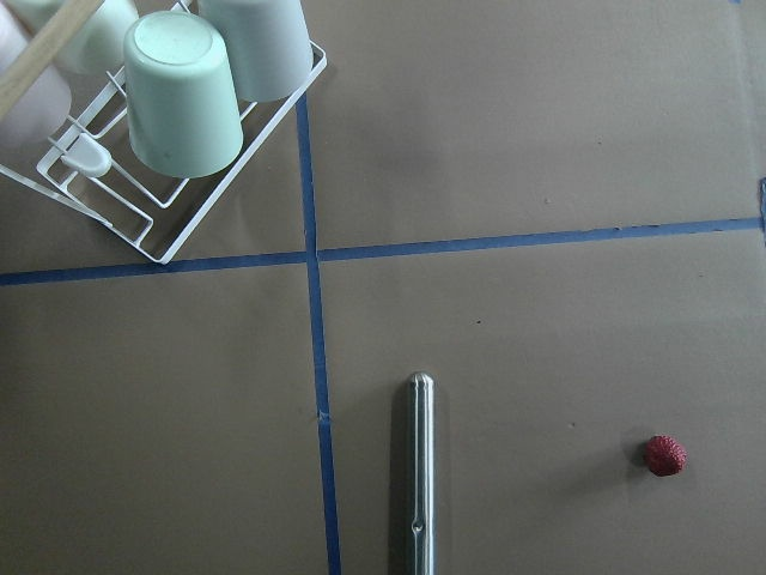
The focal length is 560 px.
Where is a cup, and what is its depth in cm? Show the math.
Location: (184, 126)
Edge pixels: (127, 98), (234, 90)
Span in pixels = √((234 - 127)² + (98 - 90)²) = 107 px
Physical span ≈ 6.3 cm
Depth = focal length · physical span / span in pixels = 560 · 6.3 / 107 = 33.0 cm
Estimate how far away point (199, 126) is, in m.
0.347
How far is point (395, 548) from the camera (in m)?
0.447
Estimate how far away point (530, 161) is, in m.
0.483
